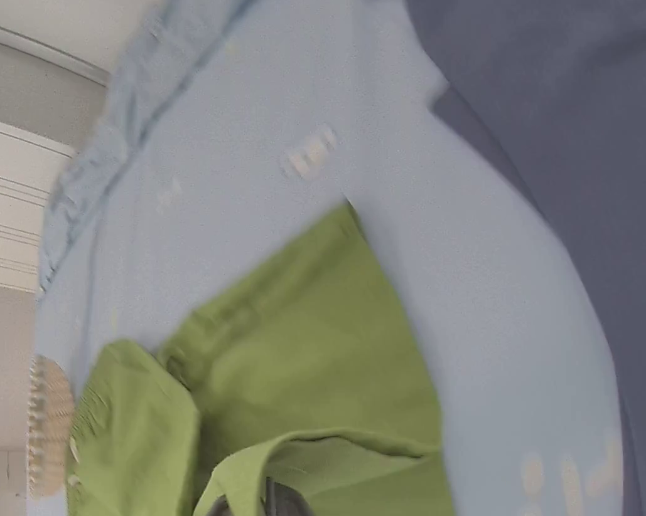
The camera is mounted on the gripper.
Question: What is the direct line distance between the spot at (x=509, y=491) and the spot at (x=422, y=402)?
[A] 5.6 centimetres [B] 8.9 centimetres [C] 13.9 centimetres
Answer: A

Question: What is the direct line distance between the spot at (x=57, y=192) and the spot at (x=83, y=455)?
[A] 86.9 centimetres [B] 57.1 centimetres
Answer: A

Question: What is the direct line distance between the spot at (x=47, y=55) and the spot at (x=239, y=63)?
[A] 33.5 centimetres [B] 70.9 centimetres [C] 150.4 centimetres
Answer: C

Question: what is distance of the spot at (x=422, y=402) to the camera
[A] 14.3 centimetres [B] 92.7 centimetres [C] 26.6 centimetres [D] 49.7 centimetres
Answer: A

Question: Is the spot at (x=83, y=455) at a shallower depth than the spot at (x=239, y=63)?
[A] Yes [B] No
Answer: A

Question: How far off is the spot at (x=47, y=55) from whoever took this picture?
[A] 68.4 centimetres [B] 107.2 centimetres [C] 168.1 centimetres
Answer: B

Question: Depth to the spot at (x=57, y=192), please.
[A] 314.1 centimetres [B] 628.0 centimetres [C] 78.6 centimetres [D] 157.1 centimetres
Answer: C

